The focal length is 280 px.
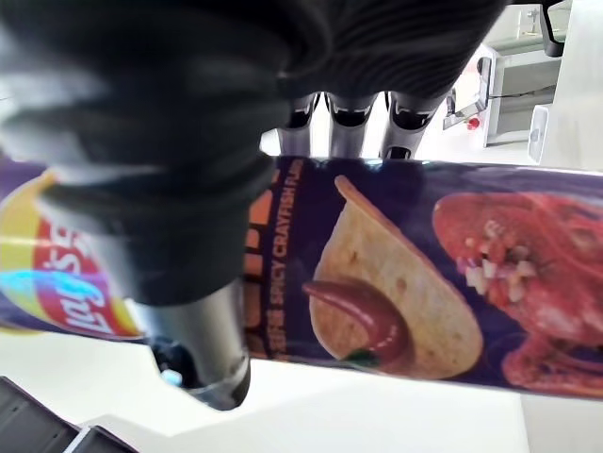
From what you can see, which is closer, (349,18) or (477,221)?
(349,18)

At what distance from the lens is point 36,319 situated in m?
0.095

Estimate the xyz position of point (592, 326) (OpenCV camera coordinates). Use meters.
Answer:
(0.074, 0.022, 0.069)

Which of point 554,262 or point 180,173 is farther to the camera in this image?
point 554,262

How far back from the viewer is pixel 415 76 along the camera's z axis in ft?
0.234

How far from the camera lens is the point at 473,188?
8.0cm

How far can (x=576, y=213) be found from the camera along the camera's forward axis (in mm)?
74

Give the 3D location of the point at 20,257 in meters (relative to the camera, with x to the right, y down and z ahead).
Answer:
(-0.083, 0.006, 0.086)

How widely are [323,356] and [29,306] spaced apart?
0.095 metres

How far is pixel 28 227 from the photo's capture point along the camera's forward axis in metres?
0.085

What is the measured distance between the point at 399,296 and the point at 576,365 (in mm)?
48

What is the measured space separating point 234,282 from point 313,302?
2.4 cm

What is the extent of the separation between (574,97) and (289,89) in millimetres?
457

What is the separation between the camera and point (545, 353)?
0.073 meters

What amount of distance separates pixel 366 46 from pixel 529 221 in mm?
61

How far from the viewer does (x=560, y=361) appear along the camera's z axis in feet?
0.239

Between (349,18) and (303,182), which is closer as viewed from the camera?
(349,18)

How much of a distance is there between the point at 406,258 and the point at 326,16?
0.187 feet

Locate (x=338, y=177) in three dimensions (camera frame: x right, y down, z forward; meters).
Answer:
(0.013, -0.018, 0.086)

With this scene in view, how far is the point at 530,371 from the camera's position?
0.075m

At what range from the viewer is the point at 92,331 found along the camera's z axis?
0.095 m
